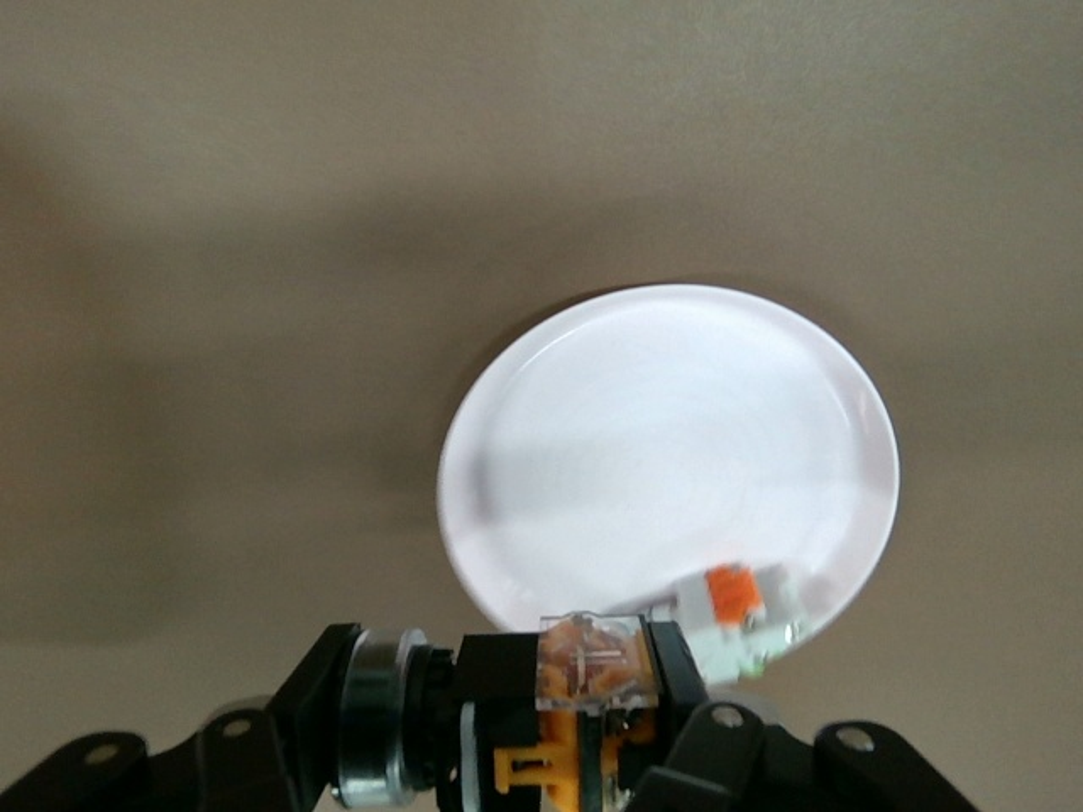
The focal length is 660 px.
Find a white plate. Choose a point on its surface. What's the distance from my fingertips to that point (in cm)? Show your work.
Where the fingertips would meet: pixel (502, 647), depth ~ 16.4 cm
White plate: pixel (667, 432), depth ~ 27.2 cm
Ahead = object depth - fingertip depth = 27.2 - 16.4 = 10.8 cm
Right of the fingertips ~ 6.2 cm
Down from the fingertips ~ -5.0 cm
Distance = sqrt(ahead**2 + right**2 + down**2) = sqrt(10.8**2 + 6.2**2 + (-5.0)**2) = 13.4 cm
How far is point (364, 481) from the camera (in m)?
0.296
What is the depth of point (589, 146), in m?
0.236
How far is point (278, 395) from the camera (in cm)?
28.2
